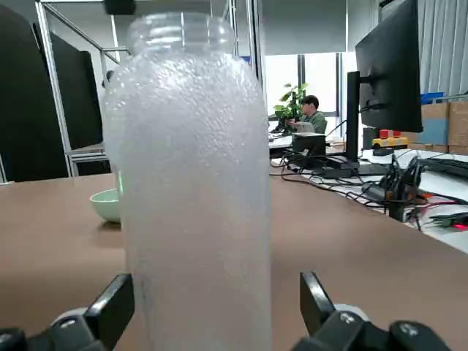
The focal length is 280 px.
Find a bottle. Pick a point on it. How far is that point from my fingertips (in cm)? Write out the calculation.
Where the fingertips would meet: at (219, 275), depth ≈ 15.6 cm
Bottle: at (186, 127), depth ≈ 12.6 cm
Forward = object depth − fingertip depth = 12.6 − 15.6 = -3.0 cm
Right of the fingertips ≈ -1.3 cm
Down from the fingertips ≈ -7.6 cm
Distance = √(forward² + right² + down²) = √((-3.0)² + (-1.3)² + (-7.6)²) = 8.3 cm
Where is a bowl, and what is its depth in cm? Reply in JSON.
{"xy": [107, 208], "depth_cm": 56.0}
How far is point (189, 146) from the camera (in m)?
0.127
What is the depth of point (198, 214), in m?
0.133
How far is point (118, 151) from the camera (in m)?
0.131
